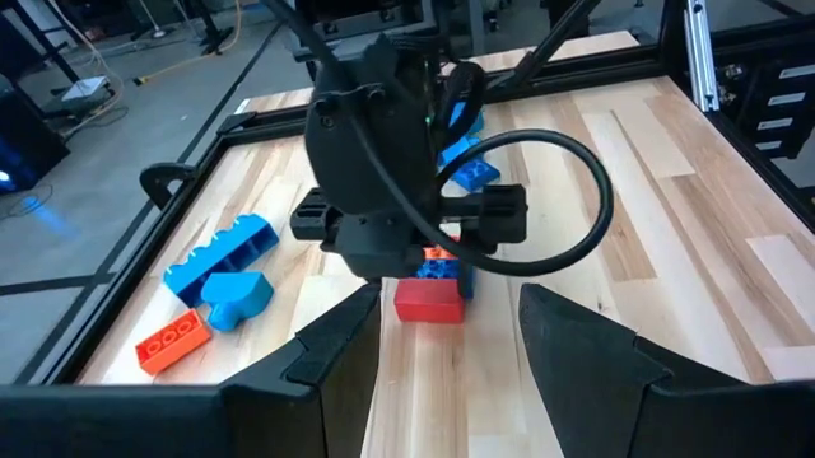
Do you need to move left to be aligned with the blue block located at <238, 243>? yes
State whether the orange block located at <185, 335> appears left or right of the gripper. left
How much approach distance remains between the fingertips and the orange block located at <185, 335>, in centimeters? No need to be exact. 25 cm
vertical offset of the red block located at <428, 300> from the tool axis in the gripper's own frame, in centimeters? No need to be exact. down 13 cm
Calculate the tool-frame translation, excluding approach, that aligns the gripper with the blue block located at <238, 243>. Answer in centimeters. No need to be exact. left 21 cm; down 12 cm
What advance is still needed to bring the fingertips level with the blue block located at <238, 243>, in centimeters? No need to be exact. 35 cm
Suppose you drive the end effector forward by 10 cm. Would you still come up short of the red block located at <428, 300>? yes
